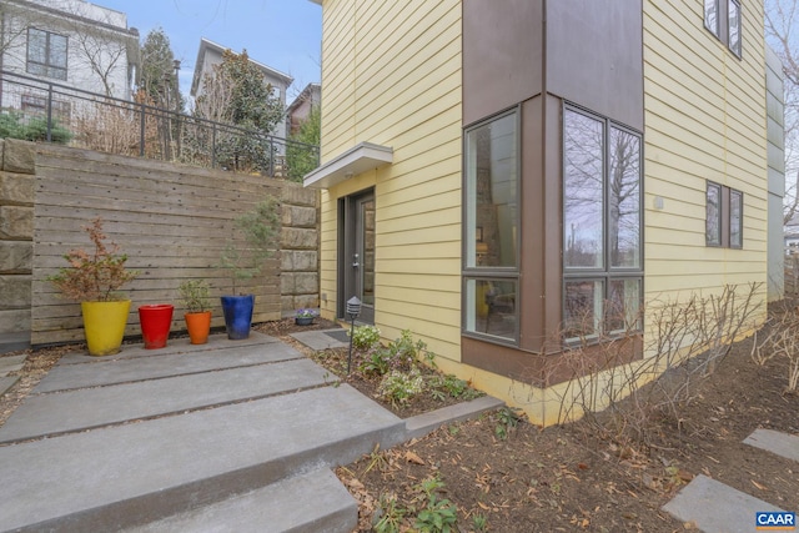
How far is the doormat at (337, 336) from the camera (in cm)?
522.5
